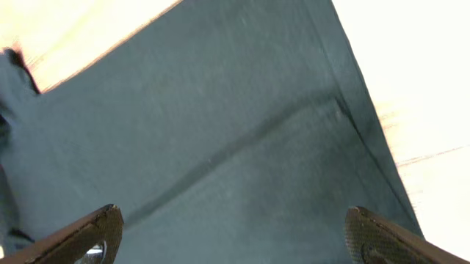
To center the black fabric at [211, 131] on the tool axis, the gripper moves 2.4cm to the left and 3.5cm down.
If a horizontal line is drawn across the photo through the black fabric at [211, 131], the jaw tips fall below it.
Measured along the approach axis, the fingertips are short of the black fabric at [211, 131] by 15.9cm.
